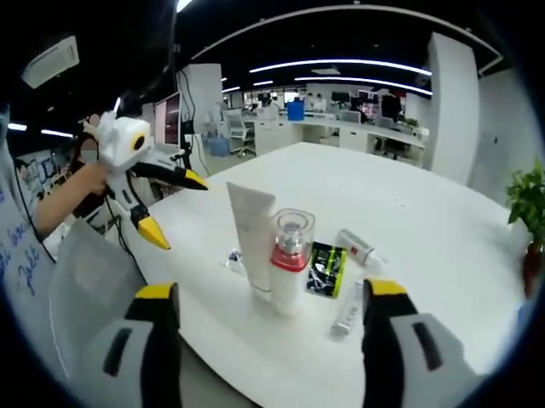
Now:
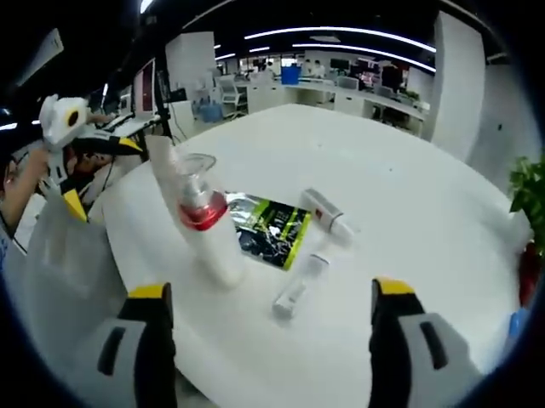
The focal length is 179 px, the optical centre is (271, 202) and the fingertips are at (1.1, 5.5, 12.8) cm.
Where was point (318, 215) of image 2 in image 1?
[353, 251]
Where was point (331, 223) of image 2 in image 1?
[365, 257]
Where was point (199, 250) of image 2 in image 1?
[277, 286]
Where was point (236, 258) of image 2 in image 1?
[300, 292]
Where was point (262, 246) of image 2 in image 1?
[311, 280]
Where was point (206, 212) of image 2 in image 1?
[299, 258]
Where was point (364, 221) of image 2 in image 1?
[390, 253]
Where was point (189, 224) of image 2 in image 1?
[282, 266]
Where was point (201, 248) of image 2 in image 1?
[284, 285]
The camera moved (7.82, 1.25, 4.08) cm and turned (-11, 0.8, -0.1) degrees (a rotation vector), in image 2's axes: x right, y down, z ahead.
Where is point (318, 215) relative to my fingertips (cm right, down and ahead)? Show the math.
In image 1: (353, 251)
Lens distortion: too large to triangulate
Depth by eye ≈ 28.5 cm
Right of the camera = (x − centre x) × depth / focal length = (318 − 271) × 28.5 / 179 = 7.5 cm
Down from the camera = (y − centre y) × depth / focal length = (215 − 202) × 28.5 / 179 = 2.1 cm
From the fingertips = (right, down, depth) − fingertips = (7.5, 2.1, 28.5) − (1.1, 5.5, 12.8) = (6.4, -3.4, 15.7) cm
Is that point where the fingertips would close? no
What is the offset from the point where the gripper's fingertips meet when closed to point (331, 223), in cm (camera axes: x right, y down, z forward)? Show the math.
In image 1: (365, 257)
Lens distortion: too large to triangulate
Depth by eye ≈ 26.3 cm
Right of the camera ≈ 9.3 cm
Down from the camera ≈ 3.1 cm
From the fingertips = (right, down, depth) − fingertips = (9.3, 3.1, 26.3) − (1.1, 5.5, 12.8) = (8.2, -2.4, 13.5) cm
Is that point where the fingertips would close? no
